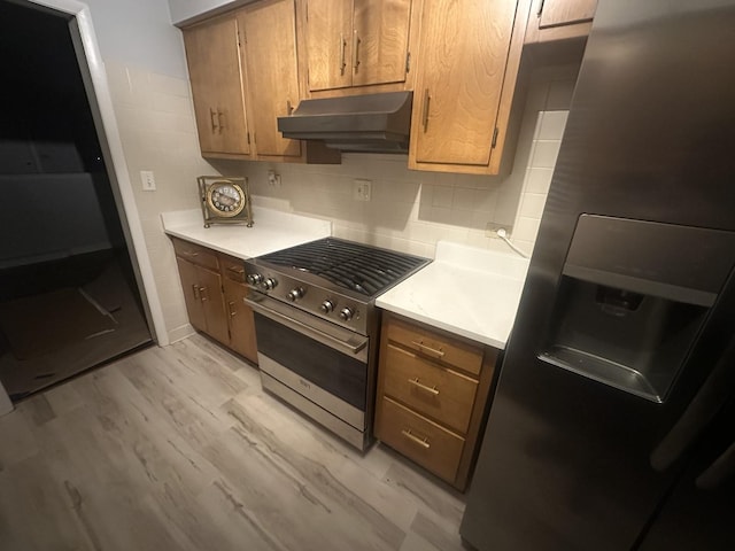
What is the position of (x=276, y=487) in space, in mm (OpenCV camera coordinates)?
(-412, 956, 1319)

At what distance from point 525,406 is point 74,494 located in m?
1.85

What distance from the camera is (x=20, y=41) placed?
2896 mm

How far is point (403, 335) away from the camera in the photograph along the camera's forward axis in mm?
1146

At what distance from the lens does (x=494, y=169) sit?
3.45 ft

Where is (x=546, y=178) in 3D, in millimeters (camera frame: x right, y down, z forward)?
(741, -403, 1214)

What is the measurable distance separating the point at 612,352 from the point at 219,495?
5.17 feet

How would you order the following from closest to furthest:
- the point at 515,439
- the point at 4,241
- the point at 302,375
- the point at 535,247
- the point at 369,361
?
the point at 535,247 < the point at 515,439 < the point at 369,361 < the point at 302,375 < the point at 4,241

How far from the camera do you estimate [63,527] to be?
114 cm

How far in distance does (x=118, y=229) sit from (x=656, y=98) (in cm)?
502

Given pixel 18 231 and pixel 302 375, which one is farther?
pixel 18 231

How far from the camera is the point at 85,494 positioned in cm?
126

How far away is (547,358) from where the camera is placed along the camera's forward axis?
2.51 feet

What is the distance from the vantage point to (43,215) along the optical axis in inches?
143

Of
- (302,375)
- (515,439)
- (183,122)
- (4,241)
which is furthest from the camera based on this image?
(4,241)

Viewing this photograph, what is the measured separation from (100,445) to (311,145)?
6.10 feet

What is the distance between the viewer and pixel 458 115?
3.48 feet

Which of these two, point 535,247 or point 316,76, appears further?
point 316,76

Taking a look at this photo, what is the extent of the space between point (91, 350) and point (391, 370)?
2236 mm

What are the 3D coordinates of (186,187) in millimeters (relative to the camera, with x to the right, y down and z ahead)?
(-1292, -627, 2088)

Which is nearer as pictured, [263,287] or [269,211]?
[263,287]

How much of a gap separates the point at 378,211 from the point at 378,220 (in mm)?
53

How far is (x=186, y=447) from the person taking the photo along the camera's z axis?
1.47m
